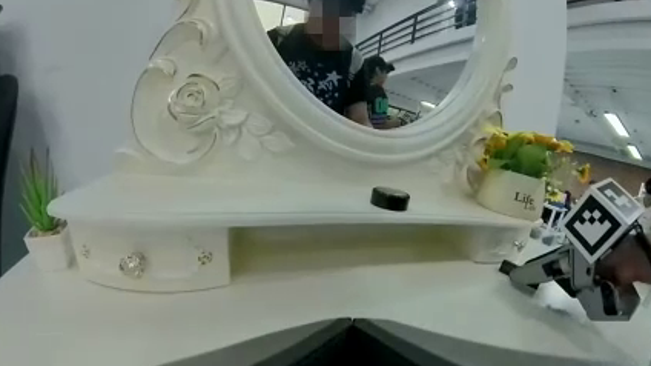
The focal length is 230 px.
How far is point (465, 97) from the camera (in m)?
0.390
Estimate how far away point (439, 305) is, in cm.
25.6
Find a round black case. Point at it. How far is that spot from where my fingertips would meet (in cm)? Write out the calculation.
Where the fingertips would meet: pixel (363, 311), depth ≈ 11.0 cm
Round black case: pixel (387, 199), depth ≈ 27.8 cm
Forward = object depth - fingertip depth = 27.8 - 11.0 = 16.8 cm
Right of the fingertips ≈ 4.1 cm
Down from the fingertips ≈ -6.0 cm
Straight-line distance = sqrt(forward^2 + right^2 + down^2) = sqrt(16.8^2 + 4.1^2 + (-6.0)^2) = 18.3 cm
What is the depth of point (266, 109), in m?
0.281
